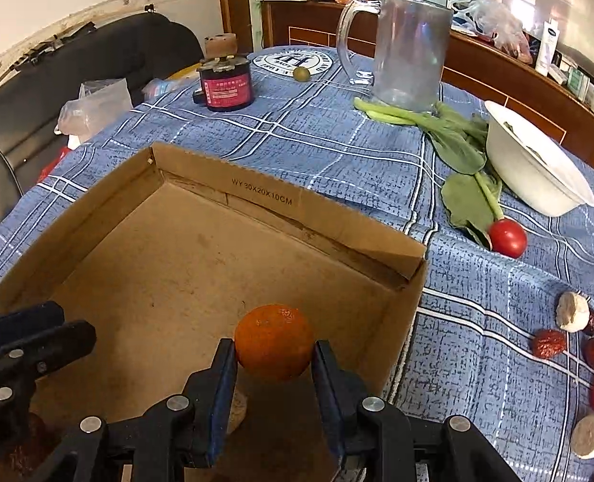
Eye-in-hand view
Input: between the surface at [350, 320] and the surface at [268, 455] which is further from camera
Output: The surface at [350, 320].
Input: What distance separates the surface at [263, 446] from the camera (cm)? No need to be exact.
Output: 11 cm.
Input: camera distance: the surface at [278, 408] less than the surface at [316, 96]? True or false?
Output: True.
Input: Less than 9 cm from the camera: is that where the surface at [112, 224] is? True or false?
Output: False.
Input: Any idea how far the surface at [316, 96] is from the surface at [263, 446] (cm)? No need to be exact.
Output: 35 cm.
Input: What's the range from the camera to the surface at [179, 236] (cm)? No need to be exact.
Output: 18 cm.
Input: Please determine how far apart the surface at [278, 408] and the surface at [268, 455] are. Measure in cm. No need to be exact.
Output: 2 cm.
